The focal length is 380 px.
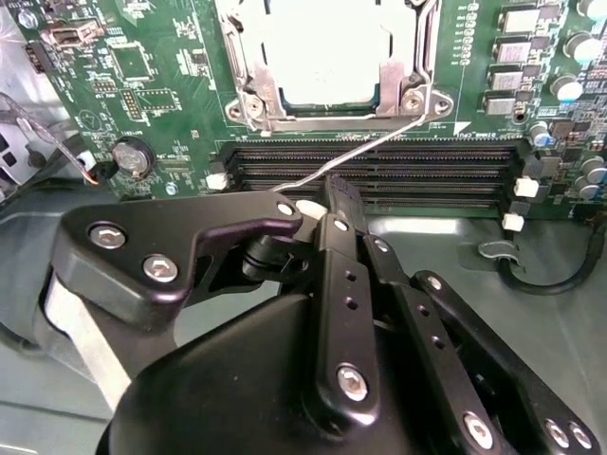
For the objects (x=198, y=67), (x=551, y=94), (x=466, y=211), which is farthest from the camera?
(x=466, y=211)

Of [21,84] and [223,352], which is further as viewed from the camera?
[21,84]

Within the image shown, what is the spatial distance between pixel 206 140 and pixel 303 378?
155 millimetres

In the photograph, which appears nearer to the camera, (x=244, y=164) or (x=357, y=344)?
(x=357, y=344)

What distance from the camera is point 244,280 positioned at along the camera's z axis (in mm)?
111

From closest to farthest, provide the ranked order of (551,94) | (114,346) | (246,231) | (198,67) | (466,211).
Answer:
1. (114,346)
2. (246,231)
3. (551,94)
4. (198,67)
5. (466,211)

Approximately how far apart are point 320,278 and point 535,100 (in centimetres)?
12.4

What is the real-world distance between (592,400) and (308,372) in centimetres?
13.0

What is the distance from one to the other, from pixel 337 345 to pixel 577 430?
0.06 meters

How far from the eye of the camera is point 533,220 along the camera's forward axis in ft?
0.63

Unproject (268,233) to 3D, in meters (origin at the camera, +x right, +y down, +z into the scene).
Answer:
(-0.010, 0.002, 0.109)

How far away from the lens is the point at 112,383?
65 millimetres

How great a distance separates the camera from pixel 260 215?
10.7 cm

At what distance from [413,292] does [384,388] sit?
0.03 m

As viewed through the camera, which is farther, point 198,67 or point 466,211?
point 466,211

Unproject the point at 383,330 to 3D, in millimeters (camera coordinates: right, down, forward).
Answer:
(20, 26, 93)

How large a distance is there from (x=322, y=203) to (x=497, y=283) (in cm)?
9.5

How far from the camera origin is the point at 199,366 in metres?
0.06

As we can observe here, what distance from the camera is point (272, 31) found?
5.71 inches

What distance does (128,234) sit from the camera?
7.7 cm

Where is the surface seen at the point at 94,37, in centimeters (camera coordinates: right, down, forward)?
(-9.4, -8.5, 16.8)

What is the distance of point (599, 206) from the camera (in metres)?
0.18

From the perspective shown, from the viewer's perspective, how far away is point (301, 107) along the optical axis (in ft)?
0.54
